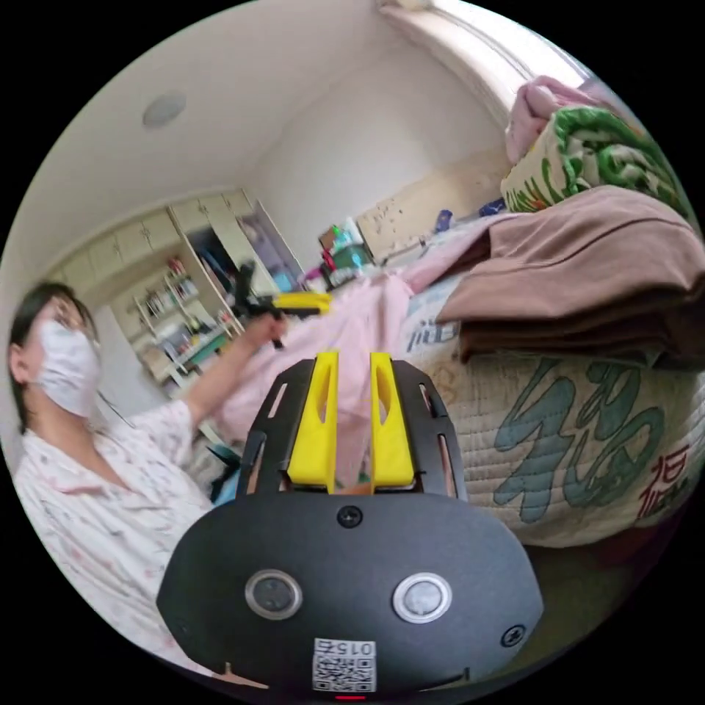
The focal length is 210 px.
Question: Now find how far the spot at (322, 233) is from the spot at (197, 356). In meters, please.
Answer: 2.95

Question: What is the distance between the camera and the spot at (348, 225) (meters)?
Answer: 2.95

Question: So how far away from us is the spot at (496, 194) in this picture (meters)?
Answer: 1.80

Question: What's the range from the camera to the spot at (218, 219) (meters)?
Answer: 2.95

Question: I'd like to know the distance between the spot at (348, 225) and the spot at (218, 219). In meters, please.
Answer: 2.55

